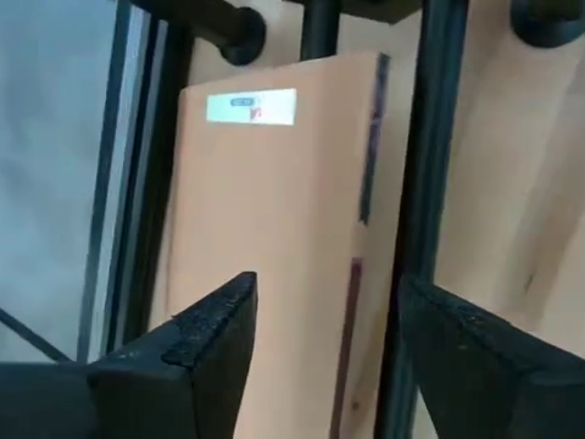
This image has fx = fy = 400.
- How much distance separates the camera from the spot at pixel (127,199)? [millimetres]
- approx. 249 millimetres
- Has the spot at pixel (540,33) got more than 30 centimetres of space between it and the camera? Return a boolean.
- false
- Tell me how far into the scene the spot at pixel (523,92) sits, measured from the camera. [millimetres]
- approx. 153 millimetres
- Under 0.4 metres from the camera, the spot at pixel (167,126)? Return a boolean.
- true
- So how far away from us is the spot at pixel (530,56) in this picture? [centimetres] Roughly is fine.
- approx. 15 centimetres
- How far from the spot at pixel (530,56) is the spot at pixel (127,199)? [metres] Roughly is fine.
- approx. 0.23 metres
